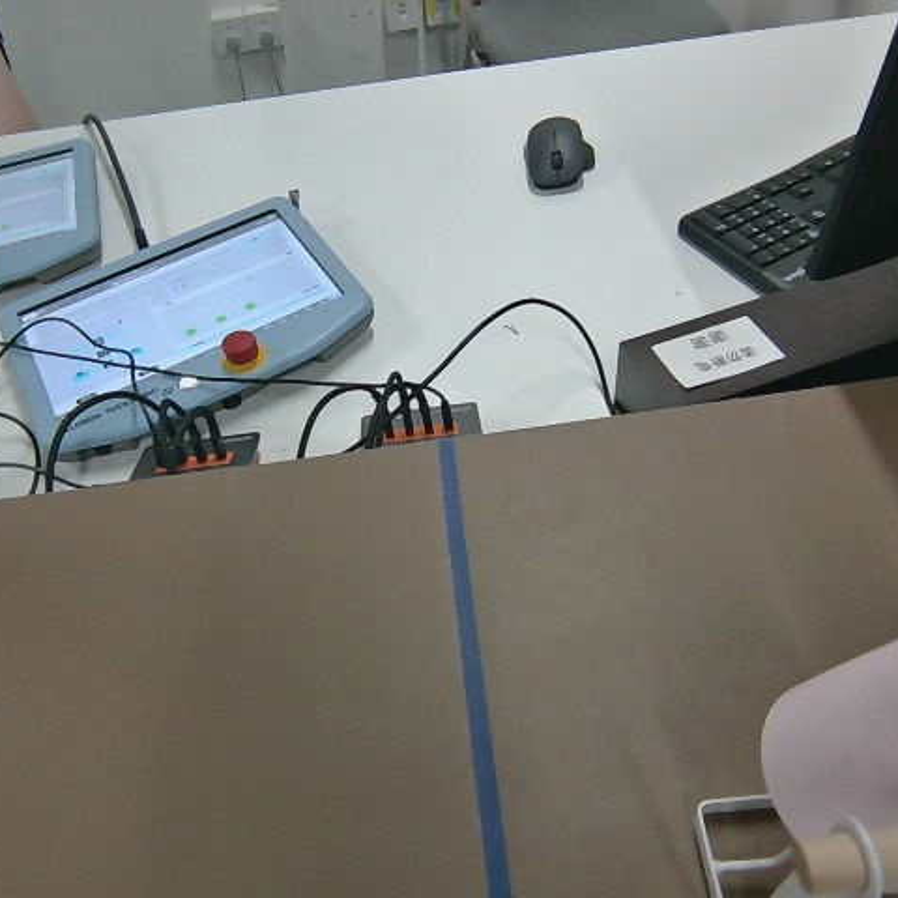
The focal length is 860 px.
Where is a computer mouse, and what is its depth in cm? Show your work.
Position in the image: (558, 154)
Opposite edges: (527, 159), (591, 145)
Apparent size = √((591 − 527)² + (159 − 145)²) = 66 px
Physical size ≈ 6.7 cm
Depth = focal length × physical size ÷ apparent size = 860 × 6.7 ÷ 66 = 87.3 cm
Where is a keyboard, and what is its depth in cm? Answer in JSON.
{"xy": [758, 232], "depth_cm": 78.6}
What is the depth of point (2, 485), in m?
0.682
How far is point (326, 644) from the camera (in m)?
0.459
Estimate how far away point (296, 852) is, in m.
0.392
